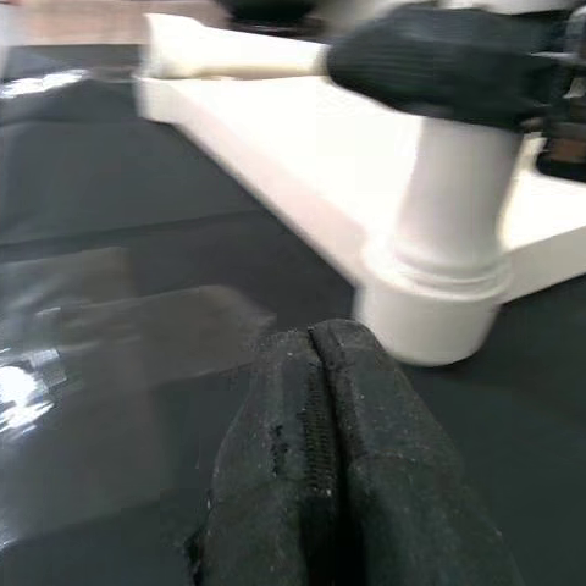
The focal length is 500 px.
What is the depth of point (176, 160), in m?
0.329
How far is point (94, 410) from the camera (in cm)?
15.8
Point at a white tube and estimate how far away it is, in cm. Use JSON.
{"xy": [436, 281], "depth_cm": 16.3}
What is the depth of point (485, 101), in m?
0.119
